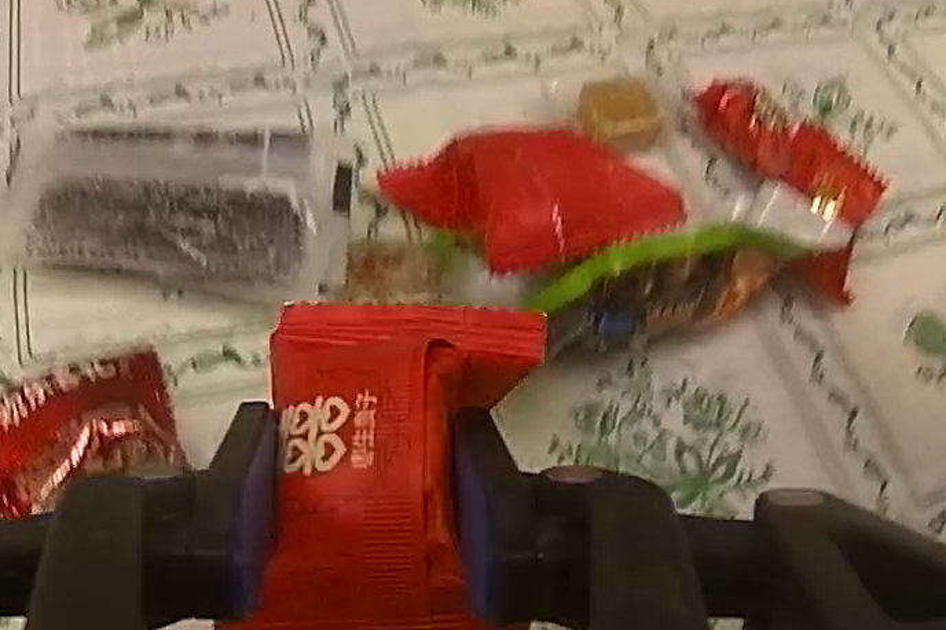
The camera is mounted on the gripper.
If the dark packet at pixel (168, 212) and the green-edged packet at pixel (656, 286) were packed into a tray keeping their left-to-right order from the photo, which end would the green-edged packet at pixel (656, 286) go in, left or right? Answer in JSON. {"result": "right"}
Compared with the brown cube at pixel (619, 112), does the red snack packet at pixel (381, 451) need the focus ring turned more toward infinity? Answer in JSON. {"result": "no"}
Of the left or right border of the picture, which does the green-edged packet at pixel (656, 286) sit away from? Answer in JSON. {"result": "left"}
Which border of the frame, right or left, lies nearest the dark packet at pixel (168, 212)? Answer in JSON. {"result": "left"}
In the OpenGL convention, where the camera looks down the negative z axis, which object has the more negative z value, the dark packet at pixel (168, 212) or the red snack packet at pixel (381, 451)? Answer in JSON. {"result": "the dark packet"}
